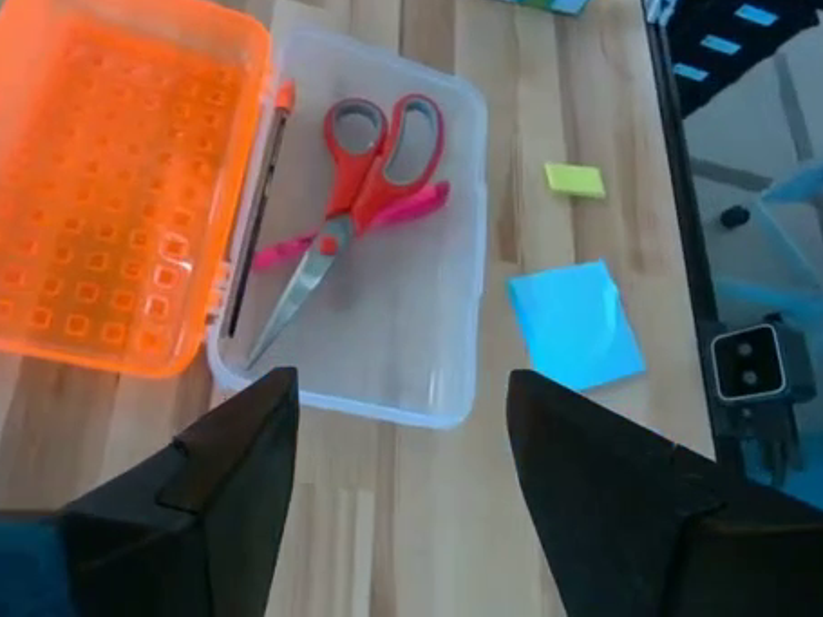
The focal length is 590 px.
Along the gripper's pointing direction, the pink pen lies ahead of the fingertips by 0.26 m.
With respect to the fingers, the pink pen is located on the right.
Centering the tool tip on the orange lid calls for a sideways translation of 0.16 m to the left.
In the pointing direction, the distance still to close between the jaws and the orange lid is 0.18 m.
